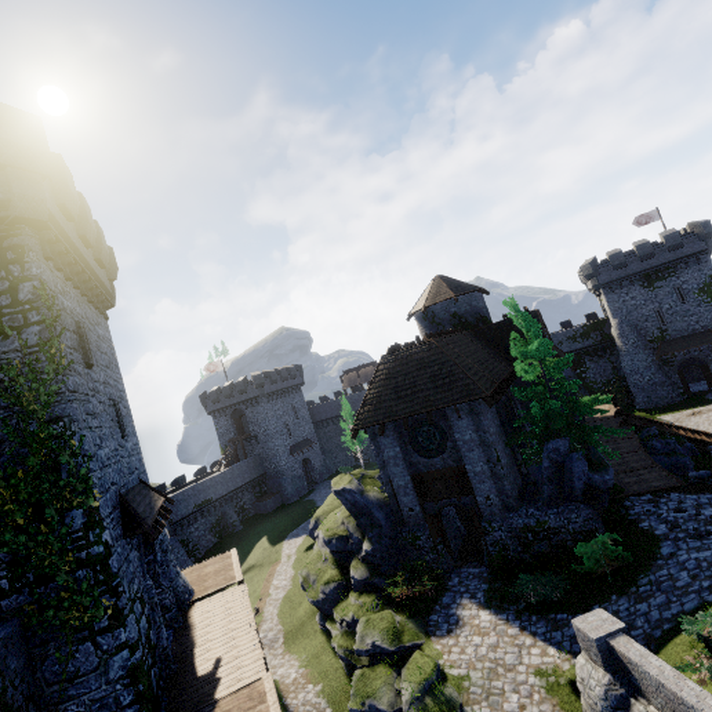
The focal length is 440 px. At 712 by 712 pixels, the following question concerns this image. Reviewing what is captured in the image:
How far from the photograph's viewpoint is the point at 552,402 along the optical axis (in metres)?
20.9

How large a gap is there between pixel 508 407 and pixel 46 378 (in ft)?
74.9

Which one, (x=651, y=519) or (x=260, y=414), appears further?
(x=260, y=414)

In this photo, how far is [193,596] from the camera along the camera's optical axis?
19217 mm

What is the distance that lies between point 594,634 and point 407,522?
34.9 feet

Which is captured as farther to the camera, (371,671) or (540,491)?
(540,491)

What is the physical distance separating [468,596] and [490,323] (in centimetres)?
2001

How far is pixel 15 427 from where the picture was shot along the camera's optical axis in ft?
35.4

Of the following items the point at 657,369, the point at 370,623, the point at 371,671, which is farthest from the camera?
the point at 657,369

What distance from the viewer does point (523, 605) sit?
17912mm

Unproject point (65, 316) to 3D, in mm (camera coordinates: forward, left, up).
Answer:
(12970, 9010, 1218)

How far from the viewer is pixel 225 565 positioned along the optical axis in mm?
22065

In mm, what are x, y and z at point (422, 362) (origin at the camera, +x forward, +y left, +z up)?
(22818, -3321, -271)

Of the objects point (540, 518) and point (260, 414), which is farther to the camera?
point (260, 414)

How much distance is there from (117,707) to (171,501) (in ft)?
28.3

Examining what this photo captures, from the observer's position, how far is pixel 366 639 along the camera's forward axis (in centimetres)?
1871

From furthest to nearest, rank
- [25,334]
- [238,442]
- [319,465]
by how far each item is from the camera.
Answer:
[319,465]
[238,442]
[25,334]

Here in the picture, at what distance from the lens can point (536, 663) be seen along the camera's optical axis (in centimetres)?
1557

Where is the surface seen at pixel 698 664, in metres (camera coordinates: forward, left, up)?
(11.65, -8.12, -7.32)

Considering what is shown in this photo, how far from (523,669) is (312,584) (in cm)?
1193

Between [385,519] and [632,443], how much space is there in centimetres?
1509

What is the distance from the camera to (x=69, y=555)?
10872 millimetres

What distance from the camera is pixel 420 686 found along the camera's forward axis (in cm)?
1585
